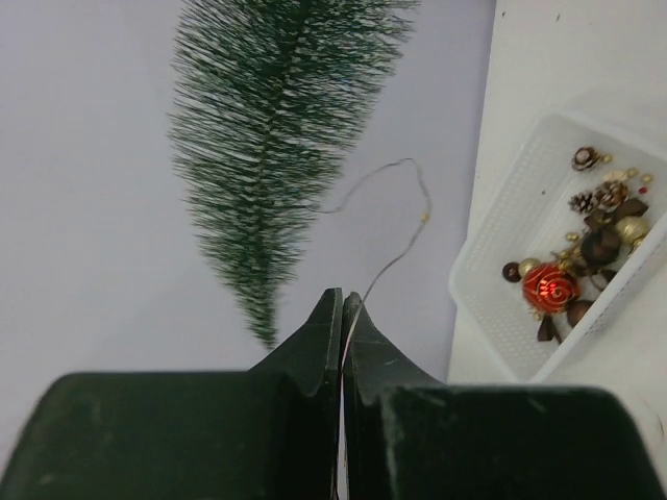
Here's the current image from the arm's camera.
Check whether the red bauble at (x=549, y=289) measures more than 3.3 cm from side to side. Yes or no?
Yes
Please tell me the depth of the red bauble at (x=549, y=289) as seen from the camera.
0.576 m
